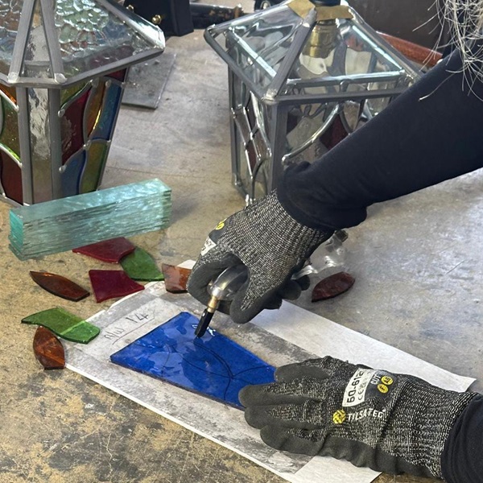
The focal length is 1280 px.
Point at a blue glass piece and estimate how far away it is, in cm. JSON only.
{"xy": [196, 361], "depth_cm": 135.2}
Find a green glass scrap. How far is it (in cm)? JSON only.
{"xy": [64, 324], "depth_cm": 138.3}
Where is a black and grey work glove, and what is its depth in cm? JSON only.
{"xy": [356, 414], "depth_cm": 124.7}
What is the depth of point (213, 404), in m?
1.301
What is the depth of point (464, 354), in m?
1.409
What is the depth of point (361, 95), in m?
1.544
